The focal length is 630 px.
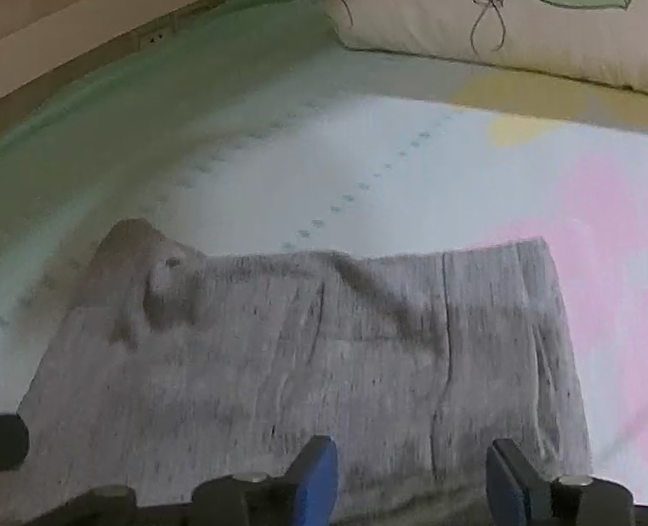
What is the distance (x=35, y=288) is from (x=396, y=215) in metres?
0.248

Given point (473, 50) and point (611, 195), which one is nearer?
point (611, 195)

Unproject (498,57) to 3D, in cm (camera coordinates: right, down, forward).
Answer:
(16.8, -20.7, 58.9)

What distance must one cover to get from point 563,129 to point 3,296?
43.2cm

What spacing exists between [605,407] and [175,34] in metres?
0.773

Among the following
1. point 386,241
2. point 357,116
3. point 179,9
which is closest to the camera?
point 386,241

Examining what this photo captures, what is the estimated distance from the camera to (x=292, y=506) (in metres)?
0.090

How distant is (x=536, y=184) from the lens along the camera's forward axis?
40.2 centimetres

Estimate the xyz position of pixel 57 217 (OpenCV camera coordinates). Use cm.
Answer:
(-21.5, -3.9, 47.6)

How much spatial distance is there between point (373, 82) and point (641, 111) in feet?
0.813

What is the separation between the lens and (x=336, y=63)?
2.121 feet

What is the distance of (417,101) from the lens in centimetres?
53.7

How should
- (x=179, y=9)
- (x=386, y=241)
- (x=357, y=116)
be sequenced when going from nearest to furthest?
(x=386, y=241)
(x=357, y=116)
(x=179, y=9)

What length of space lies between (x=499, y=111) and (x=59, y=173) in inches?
15.33

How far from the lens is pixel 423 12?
2.062 ft

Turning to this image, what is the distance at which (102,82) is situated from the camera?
71.6cm

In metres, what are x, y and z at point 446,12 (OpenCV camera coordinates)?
(0.120, -0.261, 0.611)

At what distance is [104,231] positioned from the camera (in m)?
0.444

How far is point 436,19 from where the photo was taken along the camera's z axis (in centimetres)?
62.3

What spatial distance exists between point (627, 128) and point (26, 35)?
65.6 cm

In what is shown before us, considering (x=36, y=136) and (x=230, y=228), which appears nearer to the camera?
(x=230, y=228)

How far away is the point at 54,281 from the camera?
0.402 meters
